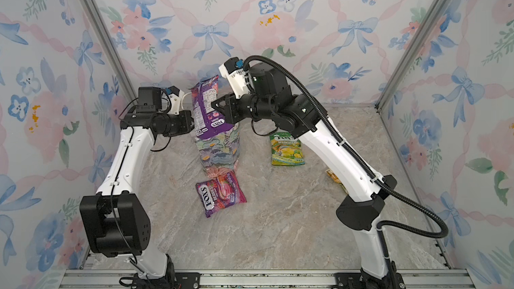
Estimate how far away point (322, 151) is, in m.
0.510
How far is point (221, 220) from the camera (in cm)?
88.4
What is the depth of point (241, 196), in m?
0.922
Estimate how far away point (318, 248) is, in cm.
83.0
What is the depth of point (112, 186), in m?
0.463
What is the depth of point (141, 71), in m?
1.120
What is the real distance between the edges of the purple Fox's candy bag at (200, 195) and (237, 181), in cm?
14.2
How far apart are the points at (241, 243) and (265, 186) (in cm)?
22.3
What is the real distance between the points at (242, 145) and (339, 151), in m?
0.630
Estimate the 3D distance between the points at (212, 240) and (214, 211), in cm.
9.3
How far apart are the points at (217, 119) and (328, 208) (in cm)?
53.4
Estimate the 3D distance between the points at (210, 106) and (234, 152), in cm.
26.0
